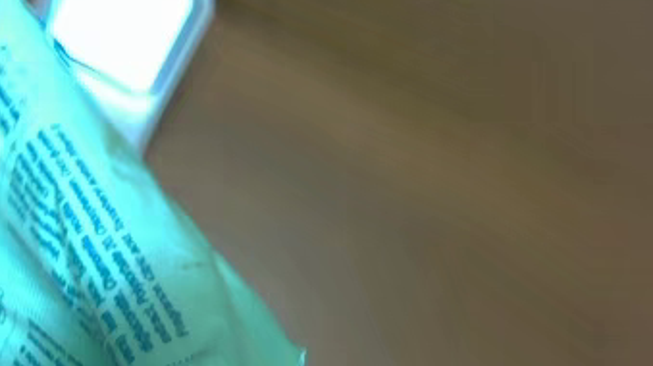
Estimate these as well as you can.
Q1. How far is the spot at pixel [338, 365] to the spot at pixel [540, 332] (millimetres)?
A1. About 148 millimetres, straight-line.

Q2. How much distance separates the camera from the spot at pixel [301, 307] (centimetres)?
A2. I'd estimate 41.7 centimetres.

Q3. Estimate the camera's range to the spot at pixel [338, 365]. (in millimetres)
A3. Roughly 409 millimetres from the viewpoint.

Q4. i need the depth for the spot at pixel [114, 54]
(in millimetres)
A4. Roughly 375 millimetres from the viewpoint.

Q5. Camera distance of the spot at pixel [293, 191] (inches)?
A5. 17.5 inches or so.

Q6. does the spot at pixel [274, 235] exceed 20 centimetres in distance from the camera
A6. yes

